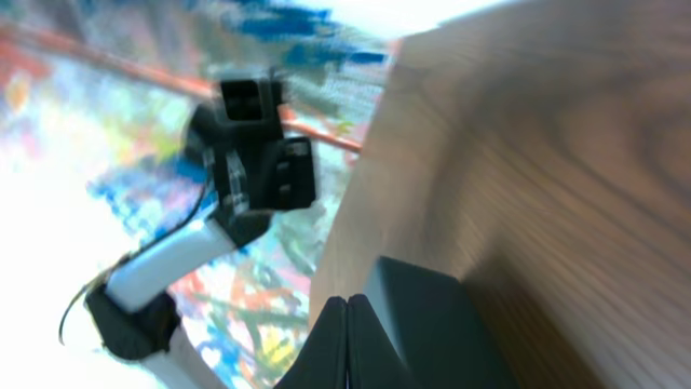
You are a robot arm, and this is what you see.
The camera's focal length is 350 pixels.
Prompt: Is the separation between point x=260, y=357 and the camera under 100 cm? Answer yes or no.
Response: No

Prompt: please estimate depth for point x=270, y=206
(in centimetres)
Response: 30.4 cm.

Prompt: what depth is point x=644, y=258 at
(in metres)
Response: Close to 0.171 m.

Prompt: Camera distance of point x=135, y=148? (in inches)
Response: About 49.1 in.

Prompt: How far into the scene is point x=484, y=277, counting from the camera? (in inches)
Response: Estimated at 11.3 in.

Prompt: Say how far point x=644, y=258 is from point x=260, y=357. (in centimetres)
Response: Around 172.3 cm.

